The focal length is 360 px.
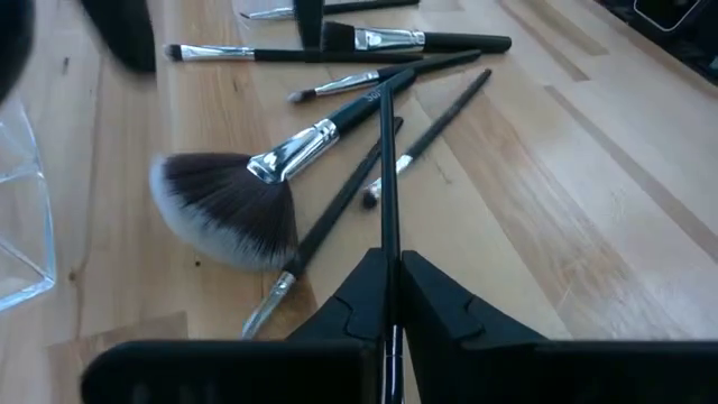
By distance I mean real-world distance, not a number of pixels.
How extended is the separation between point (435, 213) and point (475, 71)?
4.92 inches

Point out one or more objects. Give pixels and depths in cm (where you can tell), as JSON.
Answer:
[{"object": "fluffy brush", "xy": [242, 196], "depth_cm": 14.4}, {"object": "clear tray", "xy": [20, 213]}]

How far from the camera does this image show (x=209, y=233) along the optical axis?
0.132m

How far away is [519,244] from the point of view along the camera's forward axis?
0.160 meters

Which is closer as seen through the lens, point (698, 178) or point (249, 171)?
point (249, 171)

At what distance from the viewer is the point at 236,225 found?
0.445ft

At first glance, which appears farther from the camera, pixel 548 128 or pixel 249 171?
pixel 548 128

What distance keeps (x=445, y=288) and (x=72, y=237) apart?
141 millimetres

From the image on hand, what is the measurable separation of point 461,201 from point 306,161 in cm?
7.5

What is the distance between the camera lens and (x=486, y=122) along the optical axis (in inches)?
8.17

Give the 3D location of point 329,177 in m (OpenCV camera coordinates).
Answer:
(-0.015, -0.013, 0.169)

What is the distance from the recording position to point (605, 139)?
0.212m

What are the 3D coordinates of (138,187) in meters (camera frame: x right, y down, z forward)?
(-0.095, -0.007, 0.153)

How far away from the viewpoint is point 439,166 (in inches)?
7.17

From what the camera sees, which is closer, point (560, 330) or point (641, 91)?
point (560, 330)

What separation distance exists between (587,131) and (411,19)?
147mm

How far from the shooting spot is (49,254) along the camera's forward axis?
0.433 feet

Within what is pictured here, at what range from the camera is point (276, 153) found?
161 mm
